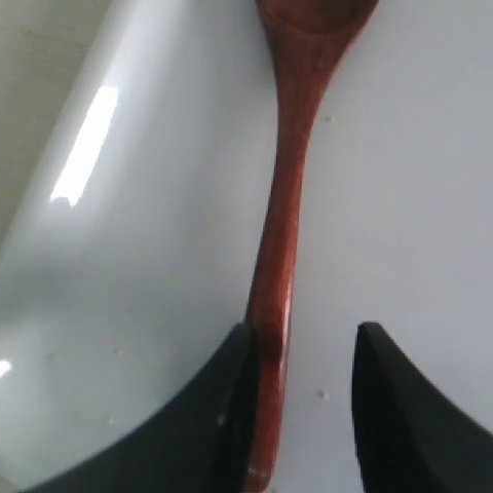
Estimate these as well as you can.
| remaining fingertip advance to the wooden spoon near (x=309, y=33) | 5.4 centimeters |
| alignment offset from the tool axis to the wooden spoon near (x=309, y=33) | Right by 0.1 centimeters and up by 7.3 centimeters |
